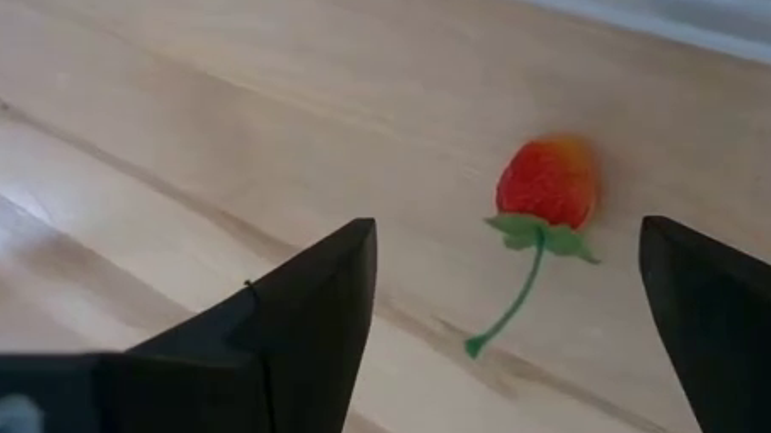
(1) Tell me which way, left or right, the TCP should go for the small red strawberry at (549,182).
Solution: right
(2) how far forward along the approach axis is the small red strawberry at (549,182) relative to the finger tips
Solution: 2.0 cm
